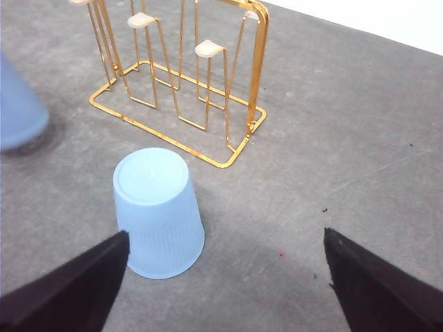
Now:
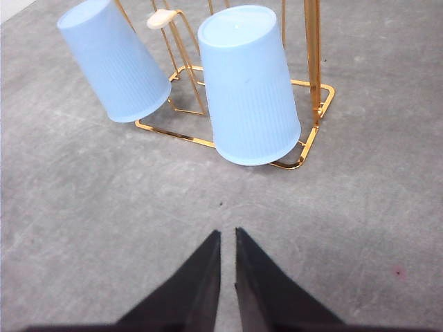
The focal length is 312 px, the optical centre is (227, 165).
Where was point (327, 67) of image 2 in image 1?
[265, 94]
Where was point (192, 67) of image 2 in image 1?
[153, 64]
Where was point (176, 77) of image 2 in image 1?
[136, 68]
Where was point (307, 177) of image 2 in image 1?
[231, 176]
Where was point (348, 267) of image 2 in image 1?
[247, 246]
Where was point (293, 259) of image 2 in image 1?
[207, 235]
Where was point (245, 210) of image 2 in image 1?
hidden
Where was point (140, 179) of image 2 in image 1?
[86, 150]
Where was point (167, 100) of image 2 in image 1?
[124, 87]
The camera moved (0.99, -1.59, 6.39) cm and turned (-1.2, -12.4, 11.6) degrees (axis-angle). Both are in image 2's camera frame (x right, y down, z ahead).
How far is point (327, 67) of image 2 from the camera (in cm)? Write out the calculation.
In image 1: (265, 94)
Lens distortion: small
With the camera's turn undone = (265, 94) rotated by (1.2, 12.4, -11.6) degrees = (319, 70)
Parallax in x = 319 - 327 = -8 px, too small to triangulate
Depth by eye ~ 39.8 cm
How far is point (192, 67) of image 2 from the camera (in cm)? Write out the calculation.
In image 1: (153, 64)
Lens distortion: small
With the camera's turn undone = (153, 64) rotated by (1.2, 12.4, -11.6) degrees = (202, 70)
Parallax in x = 202 - 192 = 10 px
Pixels from centre = 202 - 227 = -25 px
Depth = (focal length * move right - pixels from centre * move ahead) / parallax = (312 * 0.99 - (-25) * 6.39) / 10 = (308.88 - (-159.75)) / 10 = 468.63 / 10 = 46.9 cm
